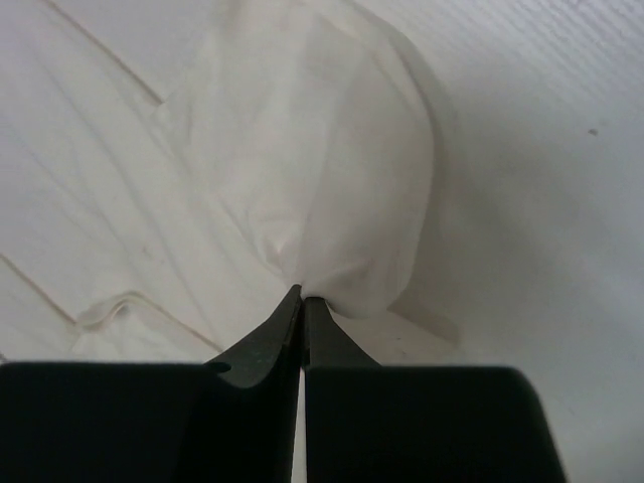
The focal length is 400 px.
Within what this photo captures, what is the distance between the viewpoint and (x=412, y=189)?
181mm

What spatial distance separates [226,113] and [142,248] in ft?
0.42

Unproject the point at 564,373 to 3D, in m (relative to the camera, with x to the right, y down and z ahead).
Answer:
(0.124, 0.065, 0.200)

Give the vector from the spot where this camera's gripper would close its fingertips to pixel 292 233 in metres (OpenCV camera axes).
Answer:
(-0.009, -0.024, 0.052)

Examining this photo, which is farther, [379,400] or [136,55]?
[136,55]

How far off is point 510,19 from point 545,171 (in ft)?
0.20

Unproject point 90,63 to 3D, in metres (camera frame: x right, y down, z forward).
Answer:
(-0.133, -0.105, 0.223)

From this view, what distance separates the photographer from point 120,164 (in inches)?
9.81

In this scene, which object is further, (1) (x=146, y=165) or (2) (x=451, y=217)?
(1) (x=146, y=165)

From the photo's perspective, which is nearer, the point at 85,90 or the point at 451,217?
the point at 451,217

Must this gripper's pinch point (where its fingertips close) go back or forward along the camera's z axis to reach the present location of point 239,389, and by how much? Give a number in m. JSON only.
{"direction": "back", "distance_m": 0.106}

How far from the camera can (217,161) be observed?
21.5cm

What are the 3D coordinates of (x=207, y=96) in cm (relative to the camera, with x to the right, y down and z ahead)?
(-5.9, -7.8, 20.2)

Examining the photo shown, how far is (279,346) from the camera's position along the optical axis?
0.09 m

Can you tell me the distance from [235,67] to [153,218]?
0.393 ft

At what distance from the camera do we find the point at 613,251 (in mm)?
167

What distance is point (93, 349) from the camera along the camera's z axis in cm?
35.9

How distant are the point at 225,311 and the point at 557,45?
0.23 m

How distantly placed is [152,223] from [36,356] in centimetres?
27.3

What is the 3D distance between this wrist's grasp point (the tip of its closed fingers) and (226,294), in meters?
0.13

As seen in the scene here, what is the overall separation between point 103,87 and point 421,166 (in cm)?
18.8

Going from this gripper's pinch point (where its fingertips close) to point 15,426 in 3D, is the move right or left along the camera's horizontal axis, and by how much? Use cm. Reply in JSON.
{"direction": "left", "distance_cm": 1.7}

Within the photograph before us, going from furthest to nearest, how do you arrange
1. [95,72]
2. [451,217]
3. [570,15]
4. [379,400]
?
1. [95,72]
2. [451,217]
3. [570,15]
4. [379,400]

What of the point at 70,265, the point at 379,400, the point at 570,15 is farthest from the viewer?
the point at 70,265

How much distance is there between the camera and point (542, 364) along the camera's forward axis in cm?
20.2

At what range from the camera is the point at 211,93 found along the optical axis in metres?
0.20

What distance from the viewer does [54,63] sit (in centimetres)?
23.2
